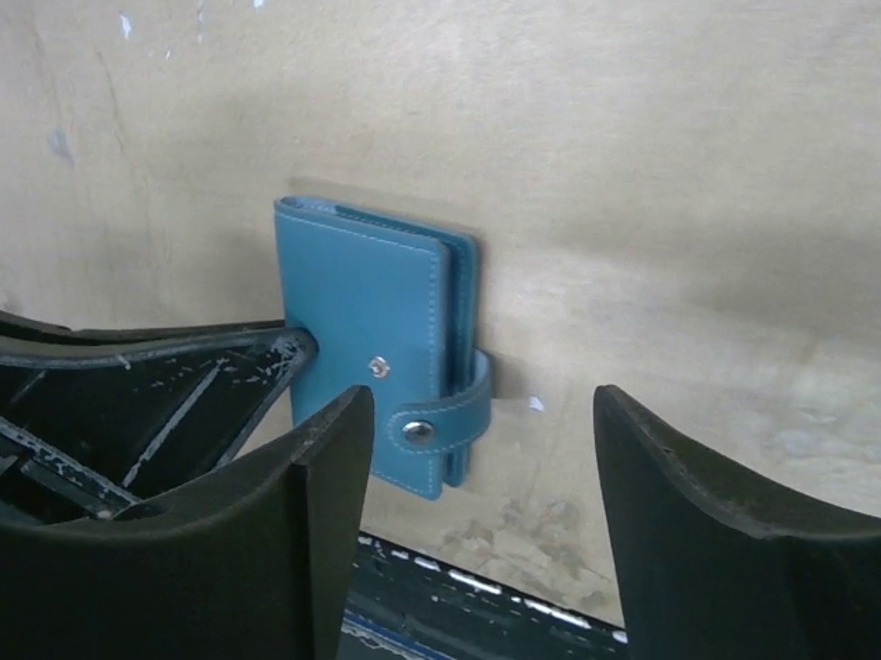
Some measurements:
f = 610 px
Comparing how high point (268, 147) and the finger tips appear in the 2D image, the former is higher.
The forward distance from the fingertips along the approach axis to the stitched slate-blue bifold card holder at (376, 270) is 2 inches.
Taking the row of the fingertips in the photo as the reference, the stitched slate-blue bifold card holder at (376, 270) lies above it.
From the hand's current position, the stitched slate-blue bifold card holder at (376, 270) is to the left.
